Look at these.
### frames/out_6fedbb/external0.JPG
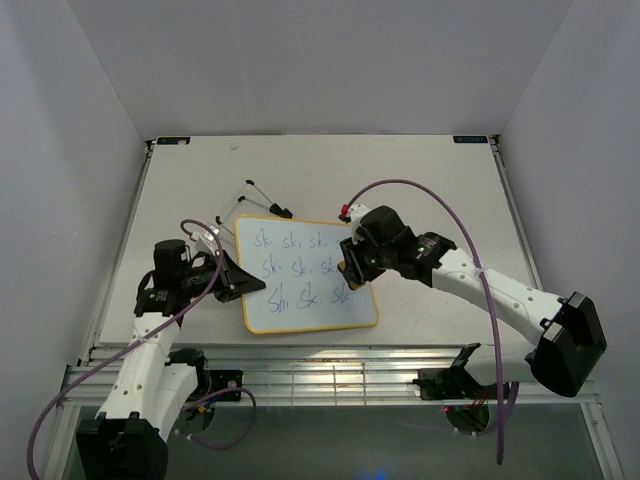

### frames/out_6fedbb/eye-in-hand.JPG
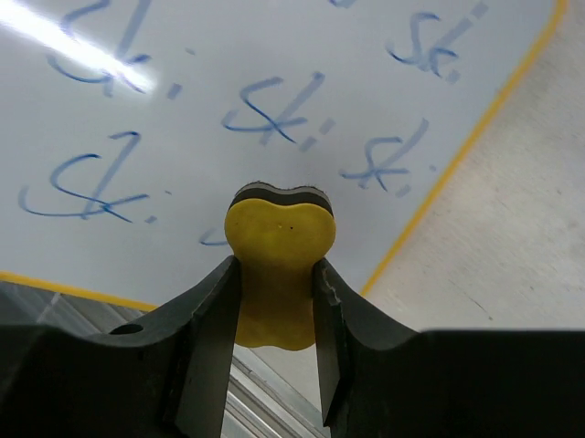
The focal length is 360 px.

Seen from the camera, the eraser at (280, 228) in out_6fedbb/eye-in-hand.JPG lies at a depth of 13 centimeters.
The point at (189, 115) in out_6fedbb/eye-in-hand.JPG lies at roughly 18 centimeters from the camera.
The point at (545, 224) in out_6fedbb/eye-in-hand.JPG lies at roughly 24 centimeters from the camera.
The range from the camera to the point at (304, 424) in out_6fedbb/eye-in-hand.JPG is 31 centimeters.
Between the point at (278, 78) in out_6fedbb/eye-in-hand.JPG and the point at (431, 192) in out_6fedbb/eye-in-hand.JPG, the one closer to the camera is the point at (278, 78) in out_6fedbb/eye-in-hand.JPG.
